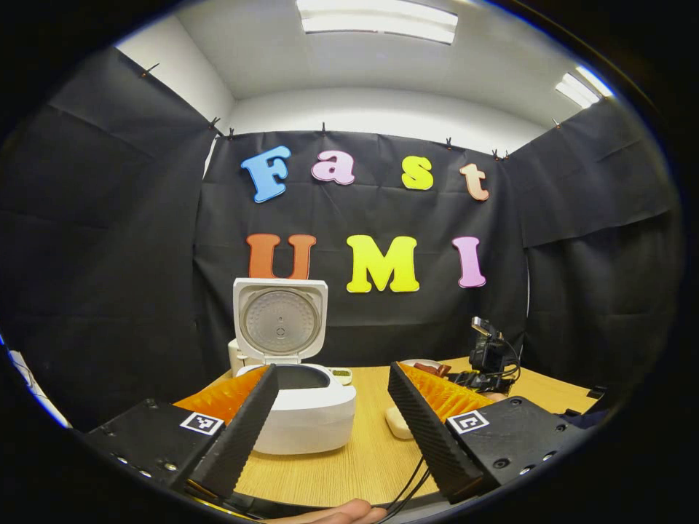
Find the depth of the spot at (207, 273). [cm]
About 92.6 centimetres from the camera.
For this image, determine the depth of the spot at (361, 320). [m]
I'd say 1.020 metres.
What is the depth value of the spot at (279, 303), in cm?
Around 52.4 centimetres.
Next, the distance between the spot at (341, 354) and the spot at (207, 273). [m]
Around 0.750 metres.
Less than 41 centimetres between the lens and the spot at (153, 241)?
no
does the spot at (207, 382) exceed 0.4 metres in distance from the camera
yes
